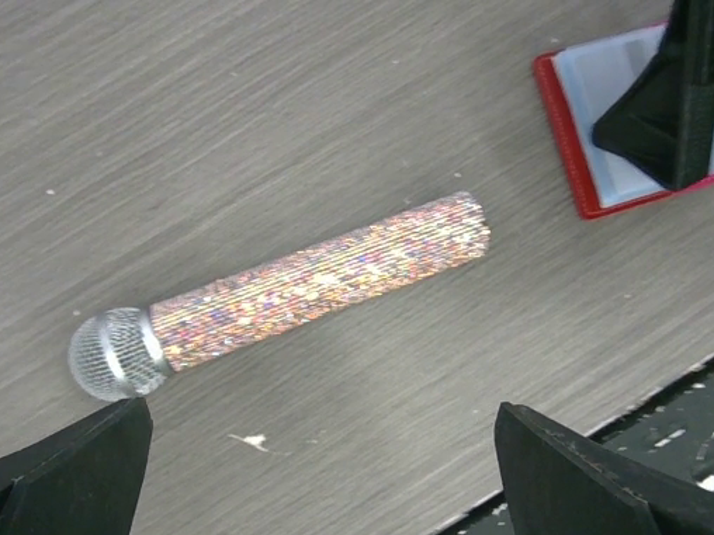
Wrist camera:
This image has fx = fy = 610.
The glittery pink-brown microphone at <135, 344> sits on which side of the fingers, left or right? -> Left, I think.
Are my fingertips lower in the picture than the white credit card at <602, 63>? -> Yes.
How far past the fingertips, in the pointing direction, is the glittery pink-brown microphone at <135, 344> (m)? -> Around 0.113 meters to go.
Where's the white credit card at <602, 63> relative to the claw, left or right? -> Right!
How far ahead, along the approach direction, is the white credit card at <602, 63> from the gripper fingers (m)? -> That'd be 0.275 meters.
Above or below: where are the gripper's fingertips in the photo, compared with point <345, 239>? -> In the photo, the gripper's fingertips are below point <345, 239>.
